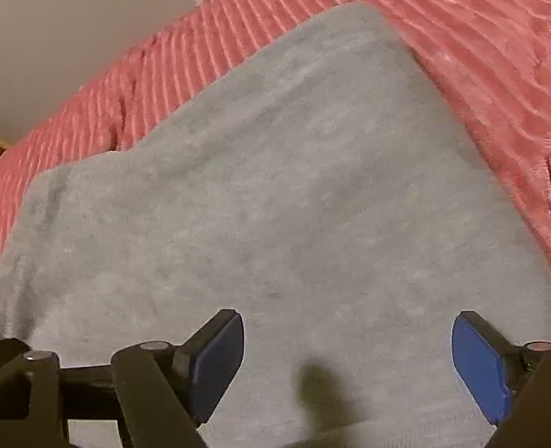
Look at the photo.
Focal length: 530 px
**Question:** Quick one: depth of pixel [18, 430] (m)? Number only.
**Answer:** 0.064

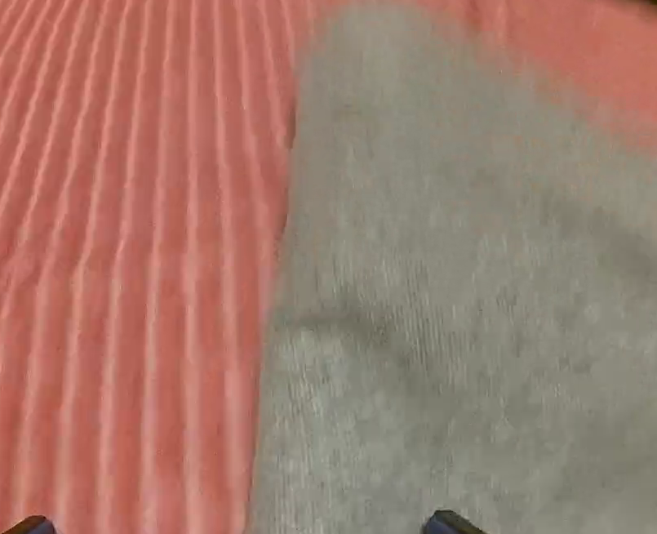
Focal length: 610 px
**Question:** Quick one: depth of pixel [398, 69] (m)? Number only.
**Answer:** 0.297

